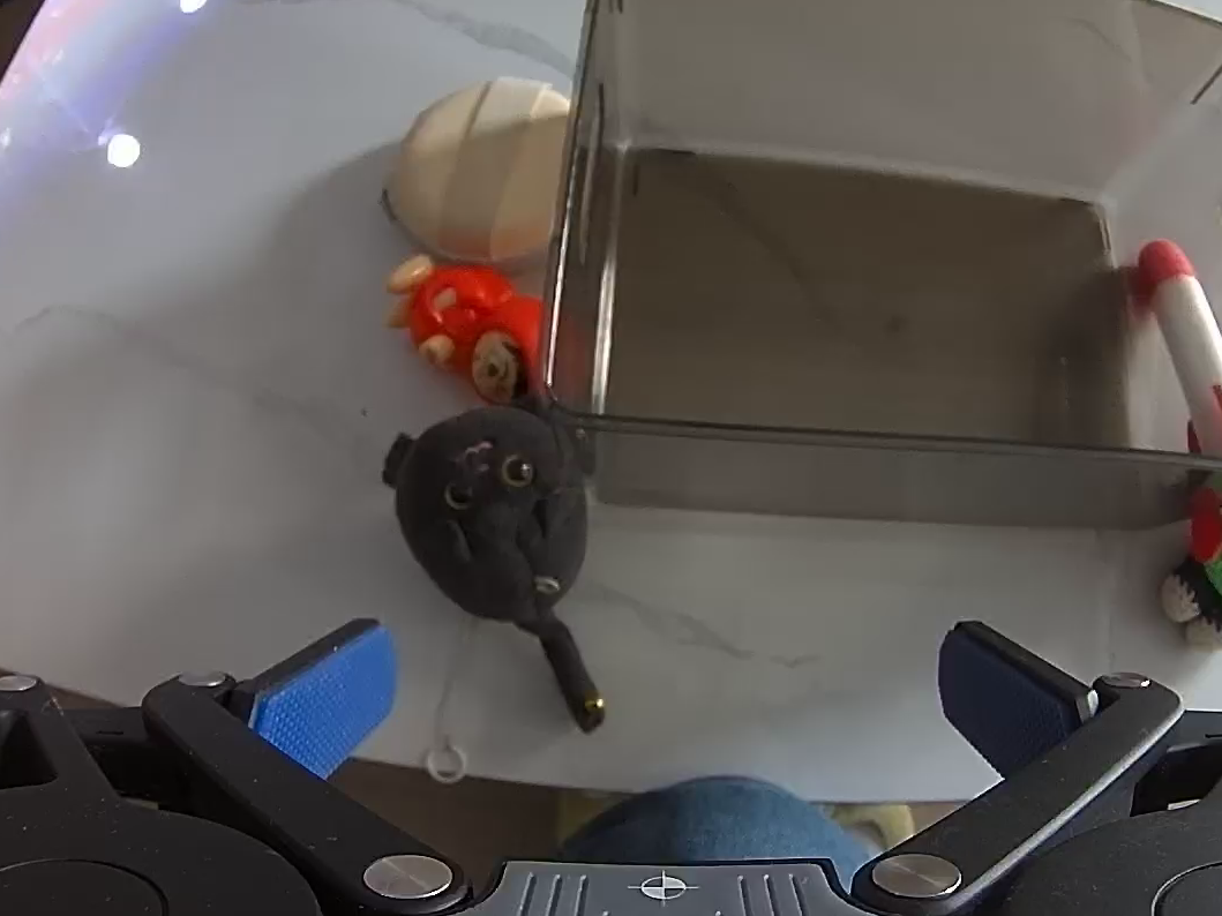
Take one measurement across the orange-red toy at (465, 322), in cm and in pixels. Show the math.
Actual size ≈ 4.6 cm
Opposite edges: (438, 365), (499, 272)
Size in pixels = √((499 - 438)² + (365 - 272)²) = 111 px
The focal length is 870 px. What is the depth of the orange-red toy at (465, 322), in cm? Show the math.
Depth = focal length · actual size / size in pixels = 870 · 4.6 / 111 = 36.1 cm
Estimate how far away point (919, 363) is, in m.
0.388
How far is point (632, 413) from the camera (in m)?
0.378
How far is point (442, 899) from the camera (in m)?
0.060
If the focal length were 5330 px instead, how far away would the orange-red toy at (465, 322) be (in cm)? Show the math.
Depth = focal length · actual size / size in pixels = 5330 · 4.6 / 111 = 220.9 cm
